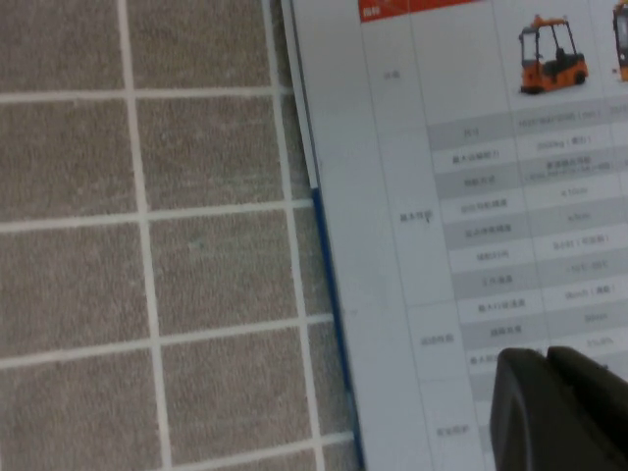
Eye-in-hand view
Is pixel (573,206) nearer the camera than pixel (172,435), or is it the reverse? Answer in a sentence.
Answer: In this photo, of pixel (573,206) and pixel (172,435), the one closer to the camera is pixel (172,435).
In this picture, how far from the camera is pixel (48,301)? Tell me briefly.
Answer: The distance from the camera to pixel (48,301) is 0.193 meters.
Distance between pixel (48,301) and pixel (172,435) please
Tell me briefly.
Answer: Going straight from pixel (48,301) to pixel (172,435) covers 0.059 meters.
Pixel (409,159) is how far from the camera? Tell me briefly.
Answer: Along the camera's viewing axis, pixel (409,159) is 0.225 meters out.
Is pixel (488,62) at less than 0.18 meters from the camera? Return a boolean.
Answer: false
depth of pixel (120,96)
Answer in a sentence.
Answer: The estimated depth of pixel (120,96) from the camera is 0.210 meters.
